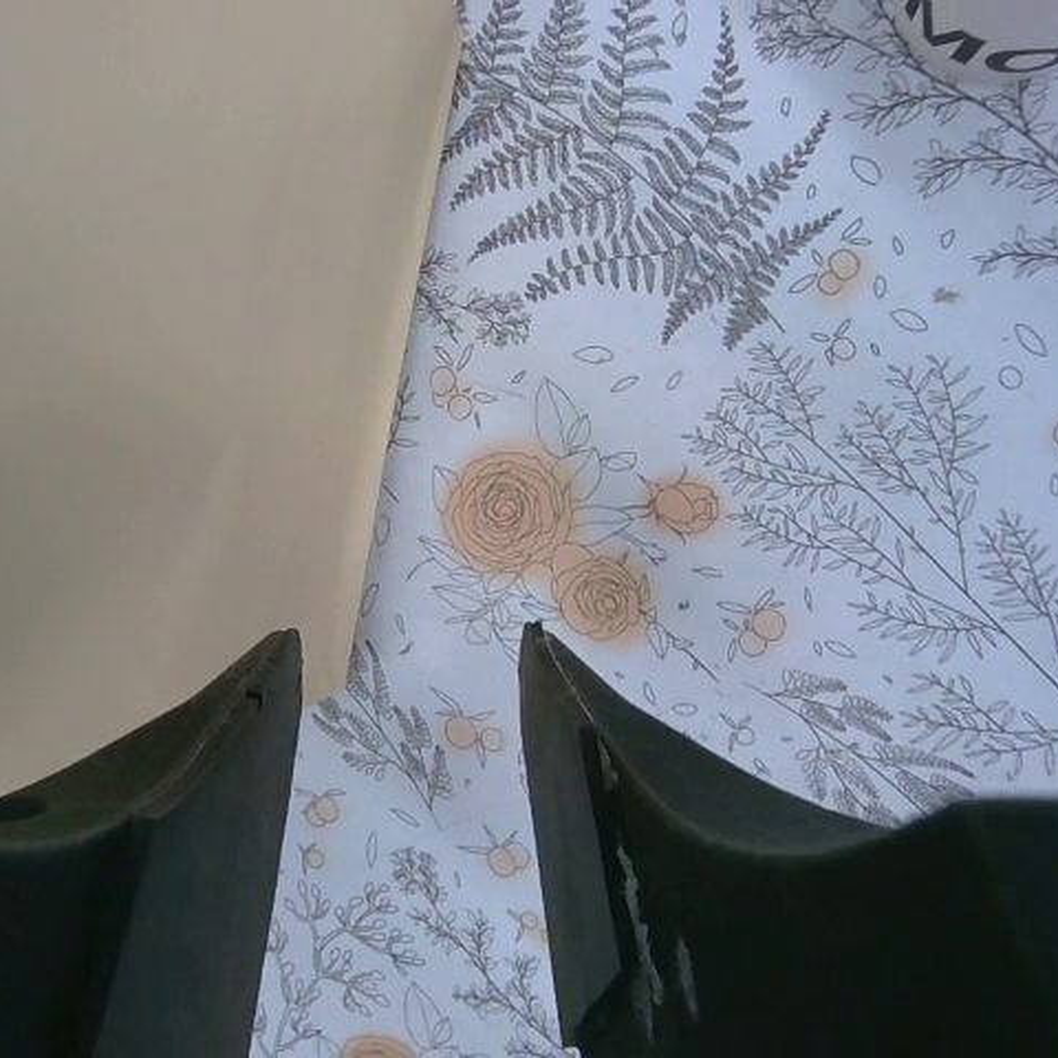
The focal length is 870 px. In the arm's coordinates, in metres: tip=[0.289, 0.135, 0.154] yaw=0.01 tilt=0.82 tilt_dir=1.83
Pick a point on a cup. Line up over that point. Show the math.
Cup: pixel (962, 38)
Where the gripper would land: (527, 562)
Gap right in the image ≈ 0.111 m
Gap up in the image ≈ 0.139 m
Image right, in the arm's axes = (cos(yaw), sin(yaw)) = (cos(0.01), sin(0.01)) = (1.000, 0.010)
Image up, in the arm's axes = (-sin(yaw), cos(yaw)) = (-0.010, 1.000)
Move = gap right × image right + gap up × image up = 0.111 × (1.000, 0.010) + 0.139 × (-0.010, 1.000) = (0.110, 0.140) m
New position = tip + move = (0.289, 0.135) + (0.110, 0.140) = (0.399, 0.275) m
Length of the move = √(0.110² + 0.140²) = 0.178 m
Already lined up (within 0.02 m)? 0.178 ≥ 0.02, so no
